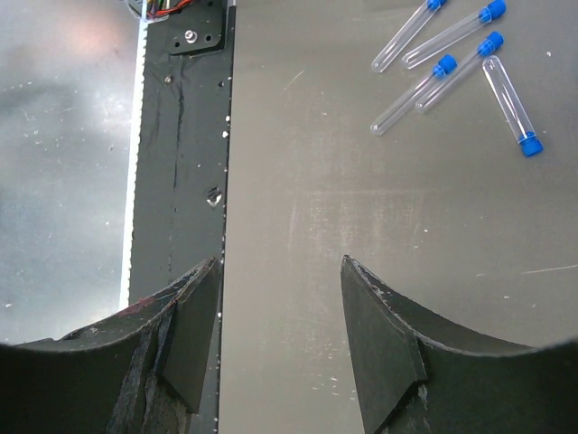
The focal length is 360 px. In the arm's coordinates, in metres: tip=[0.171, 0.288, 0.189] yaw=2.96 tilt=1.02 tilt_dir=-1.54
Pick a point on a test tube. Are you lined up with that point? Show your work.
Test tube: at (420, 14)
Where the gripper would land if lowered vertically: (344, 264)
Offset right in the picture ≈ 0.072 m
Offset up in the picture ≈ 0.223 m
Picture right, in the arm's axes = (cos(yaw), sin(yaw)) = (cos(2.96), sin(2.96)) = (-0.984, 0.181)
Picture up, in the arm's axes = (-sin(yaw), cos(yaw)) = (-0.181, -0.984)
Move = offset right × picture right + offset up × picture up = 0.072 × (-0.984, 0.181) + 0.223 × (-0.181, -0.984) = (-0.111, -0.206) m
New position = tip + move = (0.171, 0.288) + (-0.111, -0.206) = (0.060, 0.082) m
Distance to move = √((-0.111)² + (-0.206)²) = 0.234 m
Lined up (within 0.02 m)? 0.234 ≥ 0.02, so no
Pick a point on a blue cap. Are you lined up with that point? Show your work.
Blue cap: at (530, 145)
Where the gripper would land if lowered vertically: (344, 264)
Offset right in the picture ≈ 0.146 m
Offset up in the picture ≈ 0.091 m
Picture right, in the arm's axes = (cos(yaw), sin(yaw)) = (cos(2.96), sin(2.96)) = (-0.984, 0.181)
Picture up, in the arm's axes = (-sin(yaw), cos(yaw)) = (-0.181, -0.984)
Move = offset right × picture right + offset up × picture up = 0.146 × (-0.984, 0.181) + 0.091 × (-0.181, -0.984) = (-0.160, -0.063) m
New position = tip + move = (0.171, 0.288) + (-0.160, -0.063) = (0.011, 0.225) m
Distance to move = √((-0.160)² + (-0.063)²) = 0.172 m
Lined up (within 0.02 m)? 0.172 ≥ 0.02, so no
